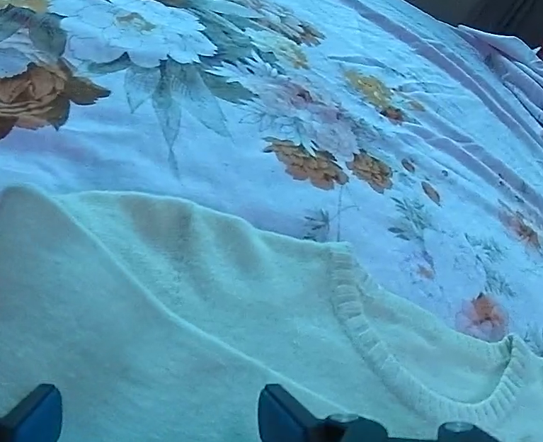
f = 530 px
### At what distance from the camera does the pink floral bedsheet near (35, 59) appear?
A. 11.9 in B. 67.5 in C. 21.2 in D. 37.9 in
A

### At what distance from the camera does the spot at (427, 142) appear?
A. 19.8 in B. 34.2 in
A

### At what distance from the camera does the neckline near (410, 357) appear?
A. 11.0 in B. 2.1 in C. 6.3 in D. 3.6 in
A

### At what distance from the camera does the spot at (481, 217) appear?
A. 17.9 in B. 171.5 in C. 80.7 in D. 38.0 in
A

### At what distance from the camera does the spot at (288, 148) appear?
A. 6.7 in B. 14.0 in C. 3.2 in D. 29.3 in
B

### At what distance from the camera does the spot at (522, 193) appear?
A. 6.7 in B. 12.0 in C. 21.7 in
C

